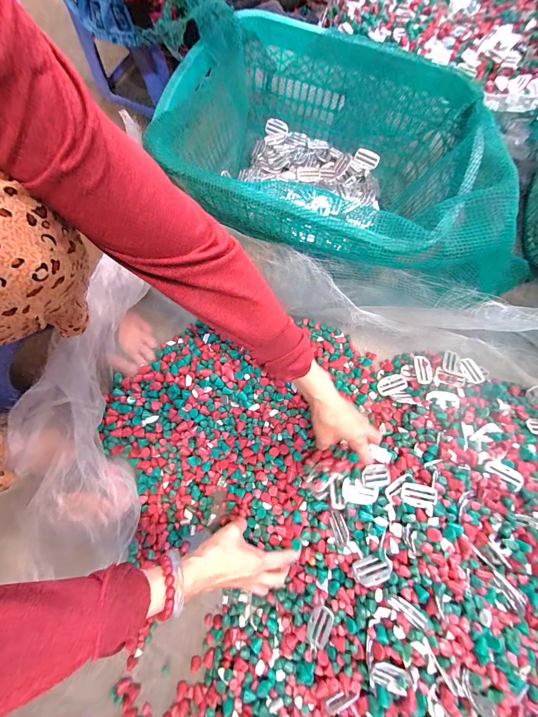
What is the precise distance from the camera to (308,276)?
0.407 meters

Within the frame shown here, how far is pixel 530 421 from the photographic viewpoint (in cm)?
45.6

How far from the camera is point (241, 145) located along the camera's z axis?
0.575 m

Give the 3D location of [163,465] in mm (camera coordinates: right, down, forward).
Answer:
(-166, 168, 445)

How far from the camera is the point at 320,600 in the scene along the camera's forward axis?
38.0 cm

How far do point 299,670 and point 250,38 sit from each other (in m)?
0.945

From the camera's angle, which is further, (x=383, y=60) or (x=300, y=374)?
(x=383, y=60)

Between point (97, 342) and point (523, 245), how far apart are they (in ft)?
2.528

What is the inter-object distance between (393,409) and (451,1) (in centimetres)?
108.1

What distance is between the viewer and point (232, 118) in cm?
53.2

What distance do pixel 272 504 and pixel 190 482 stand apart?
0.133 meters

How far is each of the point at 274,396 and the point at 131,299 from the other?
10.34 inches

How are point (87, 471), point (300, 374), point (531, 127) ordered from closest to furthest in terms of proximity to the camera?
point (300, 374), point (87, 471), point (531, 127)

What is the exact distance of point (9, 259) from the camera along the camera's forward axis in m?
0.144

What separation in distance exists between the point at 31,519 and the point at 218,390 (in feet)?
0.963

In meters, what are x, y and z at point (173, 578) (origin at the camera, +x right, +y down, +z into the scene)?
(-0.101, 0.230, 0.299)

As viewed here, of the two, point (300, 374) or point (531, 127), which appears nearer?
point (300, 374)

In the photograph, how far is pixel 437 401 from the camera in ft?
1.479

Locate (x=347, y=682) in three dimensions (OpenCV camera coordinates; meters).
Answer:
(0.092, 0.383, 0.346)

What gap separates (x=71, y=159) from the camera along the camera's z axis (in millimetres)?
147

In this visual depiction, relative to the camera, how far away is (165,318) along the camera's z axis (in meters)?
0.504

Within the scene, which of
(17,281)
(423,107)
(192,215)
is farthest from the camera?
(423,107)

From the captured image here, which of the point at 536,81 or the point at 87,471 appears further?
the point at 536,81
